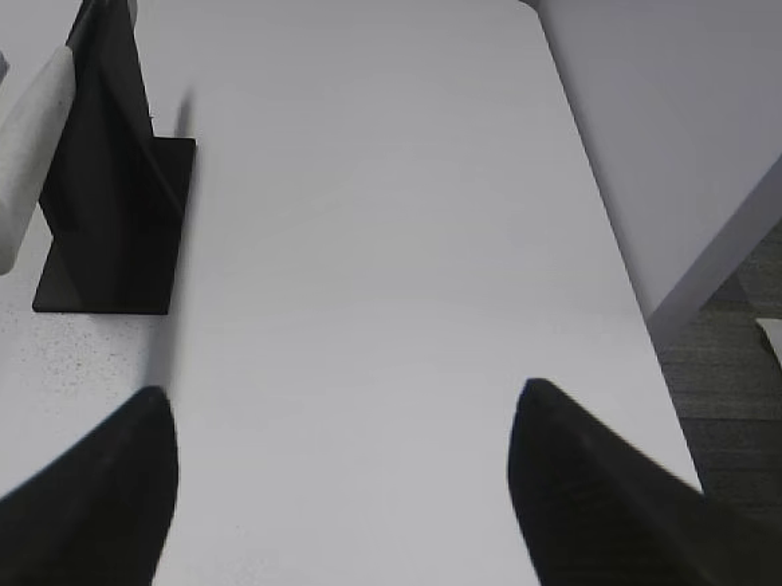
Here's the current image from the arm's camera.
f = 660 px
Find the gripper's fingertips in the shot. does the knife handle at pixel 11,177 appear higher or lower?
higher

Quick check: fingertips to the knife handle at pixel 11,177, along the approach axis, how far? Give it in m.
0.153 meters

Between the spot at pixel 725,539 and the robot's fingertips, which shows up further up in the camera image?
the robot's fingertips

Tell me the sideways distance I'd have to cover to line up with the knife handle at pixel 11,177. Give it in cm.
12.6 centimeters left

